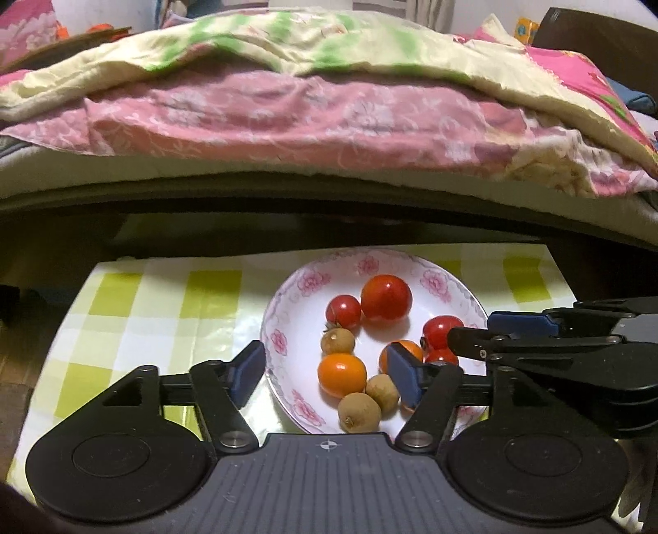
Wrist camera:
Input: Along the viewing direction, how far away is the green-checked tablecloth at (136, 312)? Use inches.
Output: ~9.9 in
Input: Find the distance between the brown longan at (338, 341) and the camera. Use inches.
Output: ~8.6 in
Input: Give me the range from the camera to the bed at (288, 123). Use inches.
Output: ~8.8 in
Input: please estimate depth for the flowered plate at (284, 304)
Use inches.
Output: ~9.4 in
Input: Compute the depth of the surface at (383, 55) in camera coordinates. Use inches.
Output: ~9.8 in
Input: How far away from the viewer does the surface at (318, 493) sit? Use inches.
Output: ~1.8 in
